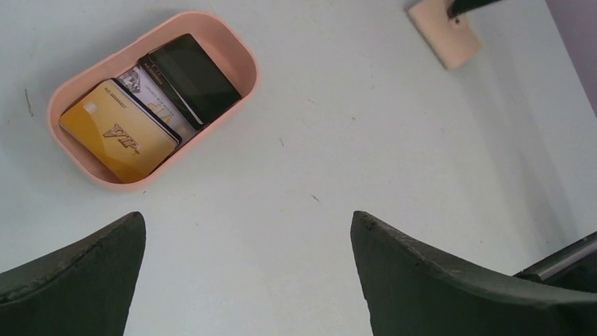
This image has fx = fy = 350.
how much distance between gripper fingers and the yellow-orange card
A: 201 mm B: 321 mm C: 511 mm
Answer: A: 201 mm
